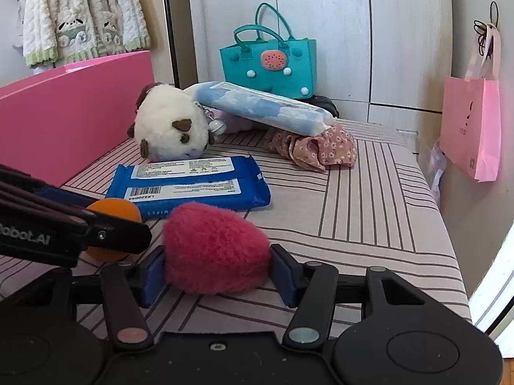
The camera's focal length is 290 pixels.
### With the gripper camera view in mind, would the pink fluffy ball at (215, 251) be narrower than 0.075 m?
yes

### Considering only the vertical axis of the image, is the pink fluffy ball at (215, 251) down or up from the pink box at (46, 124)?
down

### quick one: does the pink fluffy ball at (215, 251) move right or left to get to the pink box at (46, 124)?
left

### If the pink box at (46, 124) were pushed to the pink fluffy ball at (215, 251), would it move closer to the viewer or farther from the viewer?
closer

